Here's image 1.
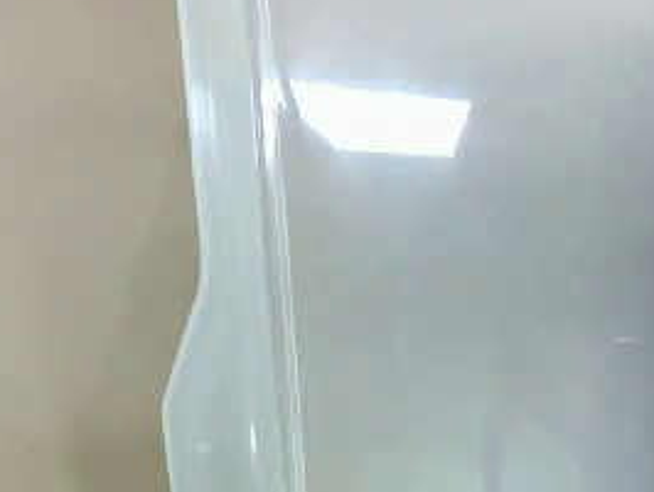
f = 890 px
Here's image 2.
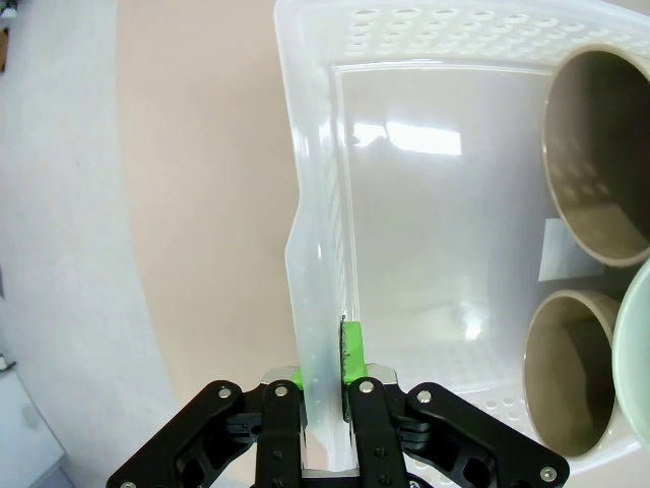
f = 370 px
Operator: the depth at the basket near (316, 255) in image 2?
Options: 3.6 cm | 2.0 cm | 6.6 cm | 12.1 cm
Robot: 12.1 cm
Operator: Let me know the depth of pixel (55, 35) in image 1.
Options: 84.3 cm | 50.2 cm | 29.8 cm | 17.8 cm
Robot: 17.8 cm
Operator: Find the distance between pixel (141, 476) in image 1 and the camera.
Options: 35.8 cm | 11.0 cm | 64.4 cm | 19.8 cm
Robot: 19.8 cm
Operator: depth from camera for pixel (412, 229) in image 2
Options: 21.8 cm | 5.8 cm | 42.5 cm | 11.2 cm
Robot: 21.8 cm
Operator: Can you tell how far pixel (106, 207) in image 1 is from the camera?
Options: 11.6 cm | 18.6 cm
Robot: 18.6 cm
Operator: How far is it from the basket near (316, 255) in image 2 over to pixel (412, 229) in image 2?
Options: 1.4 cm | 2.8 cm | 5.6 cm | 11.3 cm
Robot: 11.3 cm
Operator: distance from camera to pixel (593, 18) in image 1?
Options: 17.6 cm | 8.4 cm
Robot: 17.6 cm
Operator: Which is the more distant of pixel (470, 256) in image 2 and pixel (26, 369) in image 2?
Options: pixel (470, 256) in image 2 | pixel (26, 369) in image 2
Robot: pixel (26, 369) in image 2
